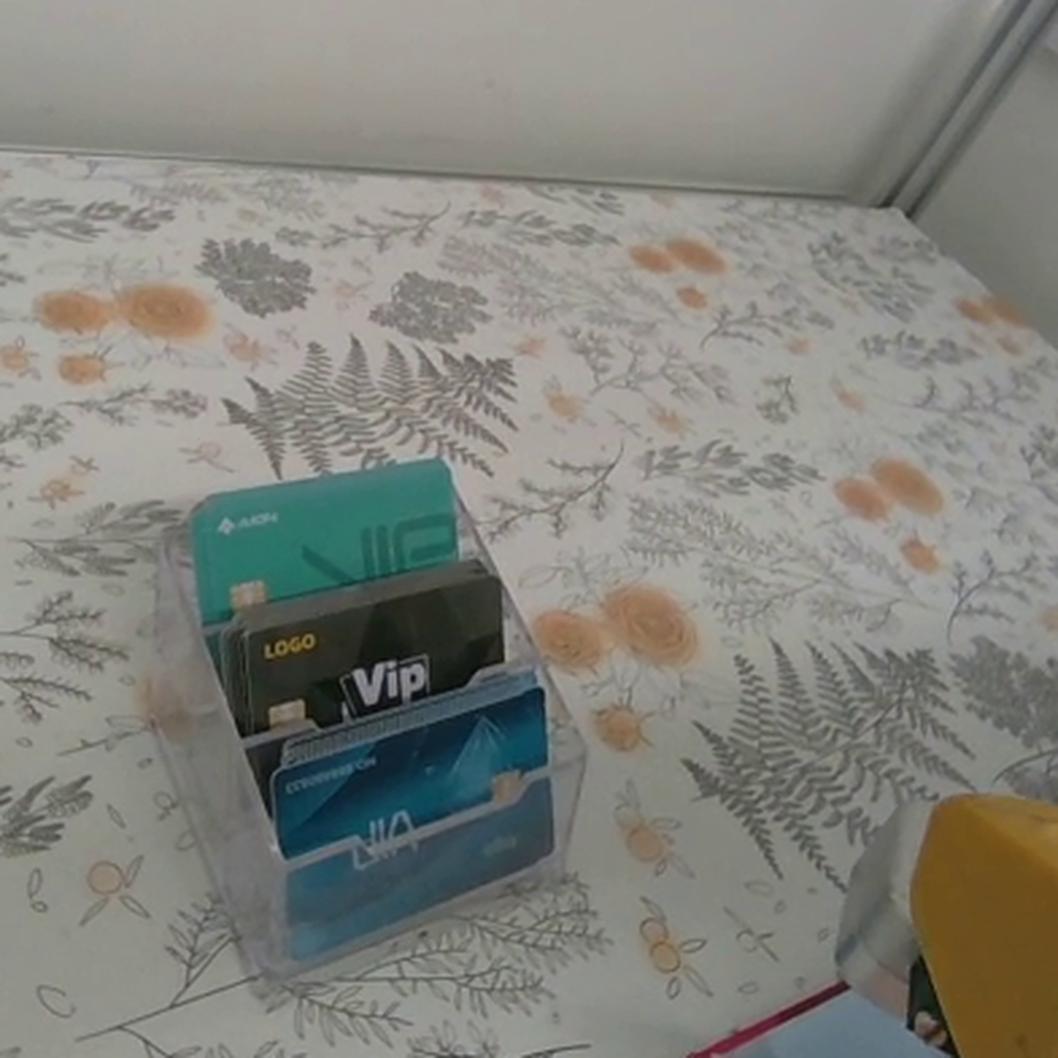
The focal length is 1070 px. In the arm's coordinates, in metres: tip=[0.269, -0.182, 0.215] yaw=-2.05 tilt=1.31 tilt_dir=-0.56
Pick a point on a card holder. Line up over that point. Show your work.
Card holder: at (384, 851)
Spot straight below the gripper: below the picture
Gap right in the picture ≈ 0.045 m
Gap up in the picture ≈ 0.097 m
Picture right, in the arm's axes = (cos(yaw), sin(yaw)) = (cos(-2.05), sin(-2.05)) = (-0.461, -0.887)
Picture up, in the arm's axes = (-sin(yaw), cos(yaw)) = (0.887, -0.461)
Move = gap right × picture right + gap up × picture up = 0.045 × (-0.461, -0.887) + 0.097 × (0.887, -0.461) = (0.065, -0.085) m
Goal = tip + move = (0.269, -0.182) + (0.065, -0.085) = (0.334, -0.267) m
Distance to move = √(0.065² + (-0.085)²) = 0.107 m
Lined up before the move (within 0.02 m)? 0.107 ≥ 0.02, so no
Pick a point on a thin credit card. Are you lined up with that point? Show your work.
Thin credit card: at (319, 533)
Spot straight below the gripper: below the picture
Gap right in the picture ≈ 0.017 m
Gap up in the picture ≈ 0.181 m
Picture right, in the arm's axes = (cos(yaw), sin(yaw)) = (cos(-2.05), sin(-2.05)) = (-0.461, -0.887)
Picture up, in the arm's axes = (-sin(yaw), cos(yaw)) = (0.887, -0.461)
Move = gap right × picture right + gap up × picture up = 0.017 × (-0.461, -0.887) + 0.181 × (0.887, -0.461) = (0.153, -0.099) m
Goal = tip + move = (0.269, -0.182) + (0.153, -0.099) = (0.422, -0.281) m
Distance to move = √(0.153² + (-0.099)²) = 0.182 m
Lined up (within 0.02 m)? 0.182 ≥ 0.02, so no
